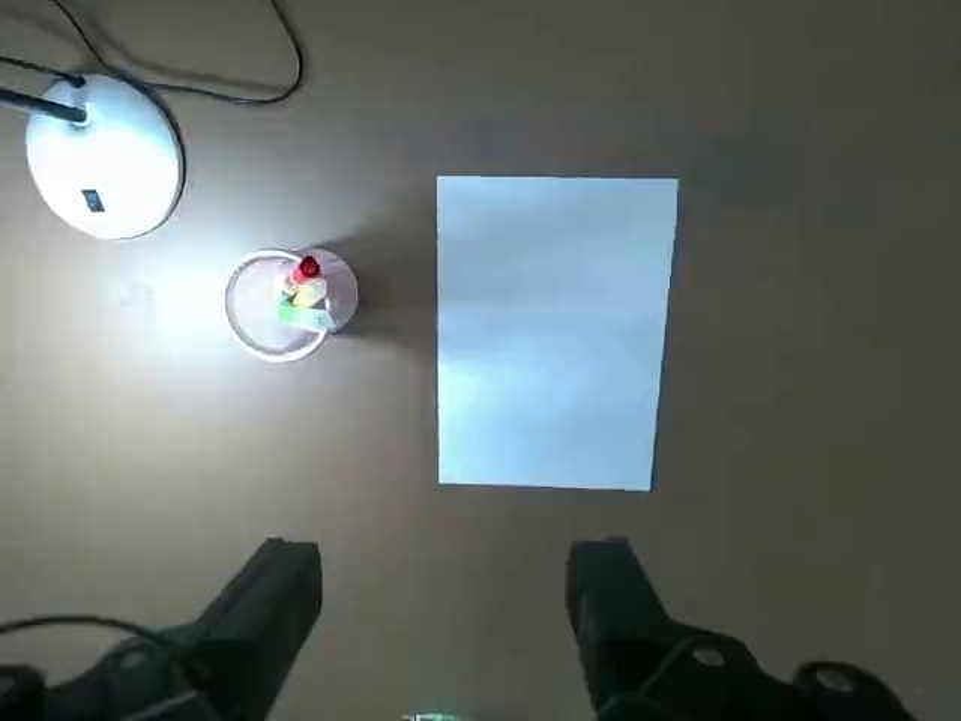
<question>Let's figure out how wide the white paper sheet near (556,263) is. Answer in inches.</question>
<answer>The white paper sheet near (556,263) is roughly 8.2 inches across.</answer>
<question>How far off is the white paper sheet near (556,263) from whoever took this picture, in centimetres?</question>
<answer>The camera is separated from the white paper sheet near (556,263) by 52.9 centimetres.</answer>
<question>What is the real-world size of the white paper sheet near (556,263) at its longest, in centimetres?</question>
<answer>Based on the photo, the length of the white paper sheet near (556,263) is estimated at 29.3 centimetres.</answer>
